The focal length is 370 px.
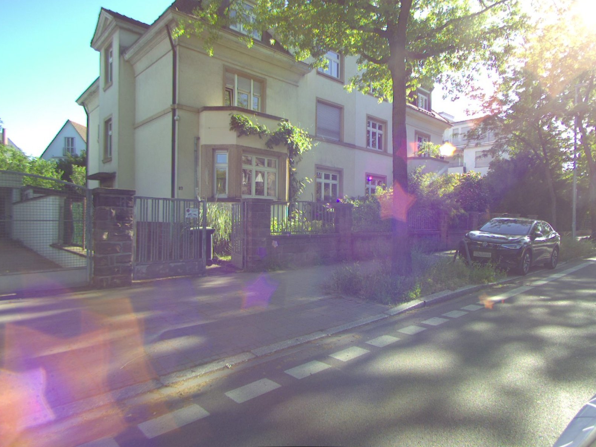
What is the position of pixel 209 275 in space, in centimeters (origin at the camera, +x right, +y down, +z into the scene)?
(-200, 111, 836)

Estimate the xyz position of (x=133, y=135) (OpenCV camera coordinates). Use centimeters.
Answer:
(-721, -371, 1620)

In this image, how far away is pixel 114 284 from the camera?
7034 millimetres

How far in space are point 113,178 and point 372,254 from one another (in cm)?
1164

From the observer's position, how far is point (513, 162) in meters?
26.4

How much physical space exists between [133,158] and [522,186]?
2486 centimetres

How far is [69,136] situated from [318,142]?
1954 inches

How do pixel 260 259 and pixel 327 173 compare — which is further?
pixel 327 173

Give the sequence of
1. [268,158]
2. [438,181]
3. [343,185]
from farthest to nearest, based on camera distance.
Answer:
[438,181] → [343,185] → [268,158]

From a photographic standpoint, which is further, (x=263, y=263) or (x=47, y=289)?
(x=263, y=263)

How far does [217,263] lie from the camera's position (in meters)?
10.7

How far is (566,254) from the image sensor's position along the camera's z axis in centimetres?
1449

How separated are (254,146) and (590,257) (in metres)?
14.5

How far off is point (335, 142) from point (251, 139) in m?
6.23

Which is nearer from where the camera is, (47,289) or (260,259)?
(47,289)

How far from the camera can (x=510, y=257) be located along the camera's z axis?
10407mm

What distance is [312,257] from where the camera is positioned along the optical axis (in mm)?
10680

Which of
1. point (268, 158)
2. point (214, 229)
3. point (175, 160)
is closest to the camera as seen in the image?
point (214, 229)

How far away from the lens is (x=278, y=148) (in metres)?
14.6

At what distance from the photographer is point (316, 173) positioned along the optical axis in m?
17.8

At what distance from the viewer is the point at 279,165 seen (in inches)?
583

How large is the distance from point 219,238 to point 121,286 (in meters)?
4.91

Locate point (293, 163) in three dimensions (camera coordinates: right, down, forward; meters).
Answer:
(-0.21, -2.60, 16.58)
